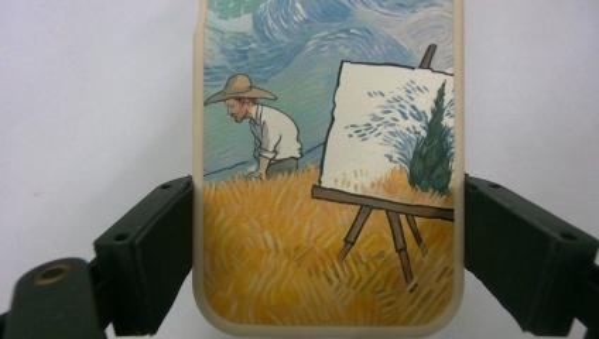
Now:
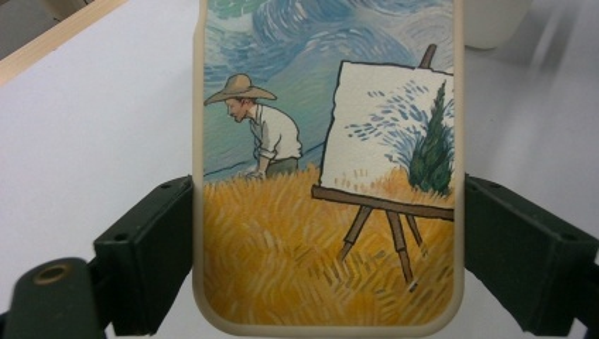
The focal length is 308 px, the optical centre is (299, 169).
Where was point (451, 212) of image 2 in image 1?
moved
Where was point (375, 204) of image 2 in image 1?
moved
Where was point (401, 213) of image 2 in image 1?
moved
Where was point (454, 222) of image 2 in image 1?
moved
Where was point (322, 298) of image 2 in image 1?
moved
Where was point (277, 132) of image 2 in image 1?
moved
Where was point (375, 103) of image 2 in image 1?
moved
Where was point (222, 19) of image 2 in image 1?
moved
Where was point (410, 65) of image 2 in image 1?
moved
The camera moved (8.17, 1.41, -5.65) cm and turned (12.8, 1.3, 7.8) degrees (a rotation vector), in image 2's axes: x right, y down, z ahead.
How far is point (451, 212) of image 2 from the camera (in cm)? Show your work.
Match in image 1: it moved, so can't triangulate
Depth by eye ~ 8.1 cm
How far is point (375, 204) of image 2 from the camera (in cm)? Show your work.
Match in image 1: it moved, so can't triangulate
Depth by eye ~ 8.0 cm
